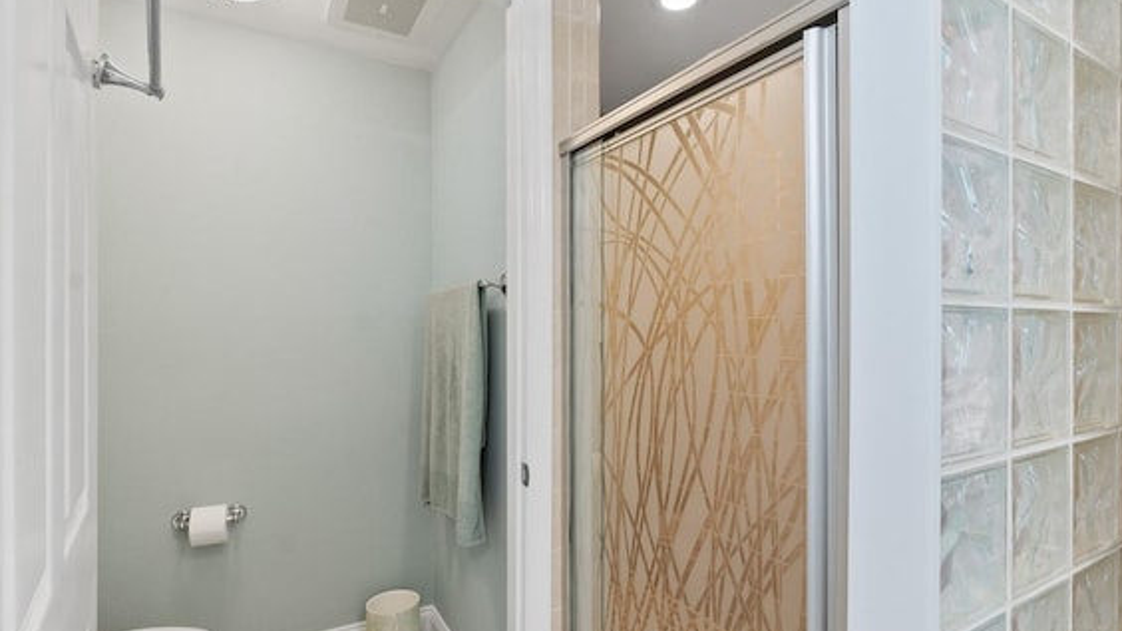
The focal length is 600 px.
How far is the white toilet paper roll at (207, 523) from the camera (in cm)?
199.4
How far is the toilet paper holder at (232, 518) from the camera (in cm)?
207.8
